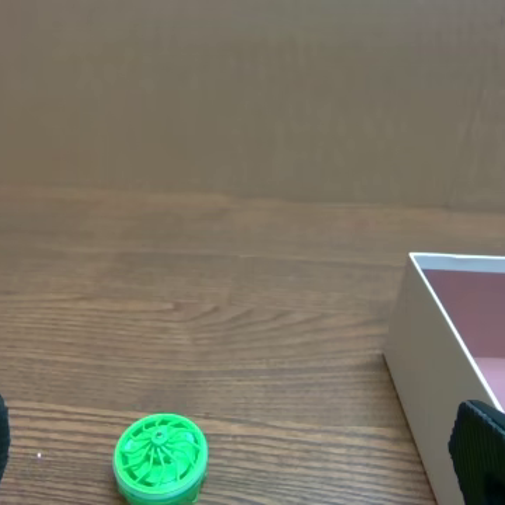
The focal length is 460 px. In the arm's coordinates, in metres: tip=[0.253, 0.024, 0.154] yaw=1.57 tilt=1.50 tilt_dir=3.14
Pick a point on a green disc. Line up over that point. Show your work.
Green disc: at (162, 453)
Spot straight below the gripper: below the picture
Error right in the picture ~ -0.033 m
Error up in the picture ~ 0.092 m
Picture right, in the arm's axes = (cos(yaw), sin(yaw)) = (cos(1.57), sin(1.57)) = (0.001, 1.000)
Picture up, in the arm's axes = (-sin(yaw), cos(yaw)) = (-1.000, 0.001)
Move = error right * picture right + error up * picture up = -0.033 * (0.001, 1.000) + 0.092 * (-1.000, 0.001) = (-0.092, -0.033) m
New position = tip + move = (0.253, 0.024) + (-0.092, -0.033) = (0.161, -0.009) m
Distance to move = sqrt((-0.092)**2 + (-0.033)**2) = 0.098 m
Lined up already (within 0.02 m)? 0.098 >= 0.02, so no
